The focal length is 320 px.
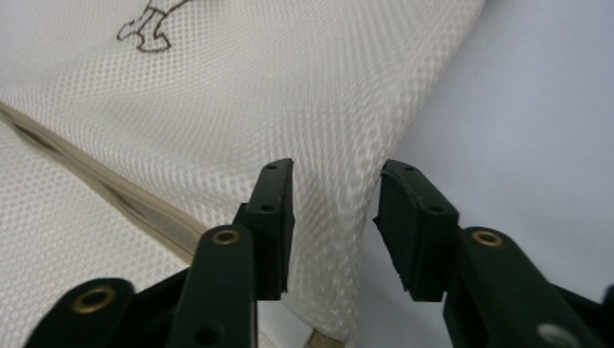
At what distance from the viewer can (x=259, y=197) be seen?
0.264 ft

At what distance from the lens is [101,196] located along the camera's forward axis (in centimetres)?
17.1

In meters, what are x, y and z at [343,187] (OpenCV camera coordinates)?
(0.012, 0.004, 0.103)

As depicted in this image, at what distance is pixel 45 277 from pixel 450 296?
0.177m

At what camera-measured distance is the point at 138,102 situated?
7.38 inches

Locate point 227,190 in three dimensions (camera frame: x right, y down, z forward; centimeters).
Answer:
(-3.3, 0.7, 13.5)

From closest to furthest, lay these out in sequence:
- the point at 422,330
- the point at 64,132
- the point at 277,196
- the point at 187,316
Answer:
the point at 187,316
the point at 277,196
the point at 422,330
the point at 64,132

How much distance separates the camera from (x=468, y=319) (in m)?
0.065

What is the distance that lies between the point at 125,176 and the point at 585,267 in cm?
21.1

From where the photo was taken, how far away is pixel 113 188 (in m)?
0.167

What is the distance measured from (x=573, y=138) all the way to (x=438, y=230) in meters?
0.123

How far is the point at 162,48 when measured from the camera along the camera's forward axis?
0.679 feet

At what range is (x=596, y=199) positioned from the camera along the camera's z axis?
0.442ft

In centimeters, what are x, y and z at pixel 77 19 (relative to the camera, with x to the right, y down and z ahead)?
(-16.8, -11.3, 23.5)

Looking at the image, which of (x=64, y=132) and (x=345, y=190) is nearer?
(x=345, y=190)

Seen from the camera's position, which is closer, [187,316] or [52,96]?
[187,316]

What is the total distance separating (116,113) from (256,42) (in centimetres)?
9.4

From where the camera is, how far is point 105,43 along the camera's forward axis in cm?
21.4

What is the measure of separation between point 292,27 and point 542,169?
0.156 m

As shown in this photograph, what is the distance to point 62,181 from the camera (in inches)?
6.96

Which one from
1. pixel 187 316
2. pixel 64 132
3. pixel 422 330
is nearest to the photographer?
pixel 187 316

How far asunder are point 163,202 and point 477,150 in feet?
0.499

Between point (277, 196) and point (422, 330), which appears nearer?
point (277, 196)
